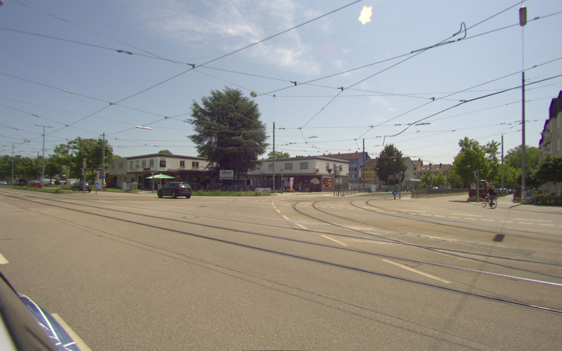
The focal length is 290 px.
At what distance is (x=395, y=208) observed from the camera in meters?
20.3

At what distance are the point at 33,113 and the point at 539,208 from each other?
3668 centimetres

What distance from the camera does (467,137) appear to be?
35.2 m

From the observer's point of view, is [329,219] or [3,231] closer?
[3,231]

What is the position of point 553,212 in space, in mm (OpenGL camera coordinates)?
(18602, -2461, -19639)

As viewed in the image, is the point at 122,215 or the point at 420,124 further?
the point at 420,124

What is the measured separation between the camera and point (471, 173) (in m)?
33.5

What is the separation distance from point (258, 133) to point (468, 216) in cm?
3815

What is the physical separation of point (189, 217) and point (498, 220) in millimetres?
14528

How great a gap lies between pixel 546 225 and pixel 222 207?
15.7 meters

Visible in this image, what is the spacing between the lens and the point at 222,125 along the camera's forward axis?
52382mm

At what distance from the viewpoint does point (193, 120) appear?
168 ft

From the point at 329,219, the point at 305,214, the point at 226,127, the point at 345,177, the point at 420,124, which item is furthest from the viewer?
the point at 345,177

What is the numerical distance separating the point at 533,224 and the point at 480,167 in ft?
81.7

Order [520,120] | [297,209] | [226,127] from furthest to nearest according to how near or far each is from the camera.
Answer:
1. [226,127]
2. [520,120]
3. [297,209]

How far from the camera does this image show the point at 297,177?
6349cm

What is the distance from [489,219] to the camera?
1428 centimetres

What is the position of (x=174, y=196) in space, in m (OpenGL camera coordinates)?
(-10.14, -2.07, -28.82)

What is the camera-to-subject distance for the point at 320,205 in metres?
22.7

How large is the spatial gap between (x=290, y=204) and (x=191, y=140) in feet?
111

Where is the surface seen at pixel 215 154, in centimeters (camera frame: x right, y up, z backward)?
(-1065, 345, -5080)

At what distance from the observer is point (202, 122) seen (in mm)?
47781

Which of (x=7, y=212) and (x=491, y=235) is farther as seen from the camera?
(x=7, y=212)
